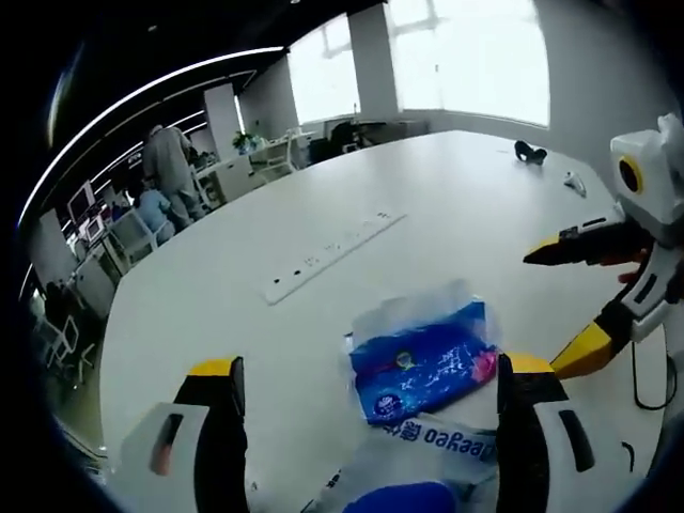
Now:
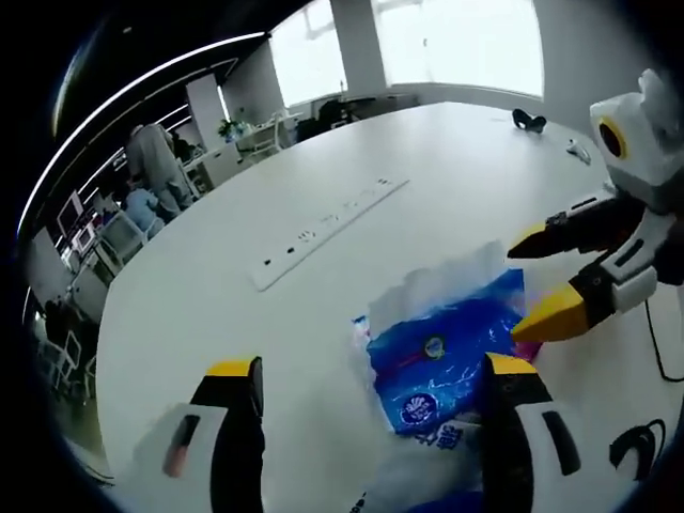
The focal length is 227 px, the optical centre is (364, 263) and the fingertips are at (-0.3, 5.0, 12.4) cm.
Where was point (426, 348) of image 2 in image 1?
[398, 360]
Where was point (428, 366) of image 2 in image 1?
[398, 373]
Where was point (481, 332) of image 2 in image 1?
[445, 351]
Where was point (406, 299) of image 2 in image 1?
[384, 320]
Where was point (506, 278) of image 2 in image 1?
[468, 309]
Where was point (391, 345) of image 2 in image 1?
[370, 354]
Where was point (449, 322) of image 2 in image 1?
[418, 340]
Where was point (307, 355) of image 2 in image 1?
[303, 358]
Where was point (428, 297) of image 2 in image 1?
[402, 320]
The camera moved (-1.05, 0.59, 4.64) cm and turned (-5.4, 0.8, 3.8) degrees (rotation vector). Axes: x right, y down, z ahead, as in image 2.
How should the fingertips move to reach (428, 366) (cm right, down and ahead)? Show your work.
Same point in image 1: (398, 373)
Lens distortion: too large to triangulate
Depth by eye ≈ 13.3 cm
Right of the camera ≈ 4.2 cm
Down from the camera ≈ 6.7 cm
From the fingertips = (right, down, depth) - fingertips = (4.2, 6.7, 13.3) - (-0.3, 5.0, 12.4) = (4.5, 1.7, 0.9) cm
Would closing now pinch that exact spot? maybe
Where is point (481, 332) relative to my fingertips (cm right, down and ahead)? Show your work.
Same point in image 1: (445, 351)
Lens distortion: too large to triangulate
Depth by eye ≈ 14.2 cm
Right of the camera ≈ 8.4 cm
Down from the camera ≈ 5.0 cm
From the fingertips = (right, down, depth) - fingertips = (8.4, 5.0, 14.2) - (-0.3, 5.0, 12.4) = (8.7, 0.0, 1.8) cm
Would closing now pinch that exact spot? no
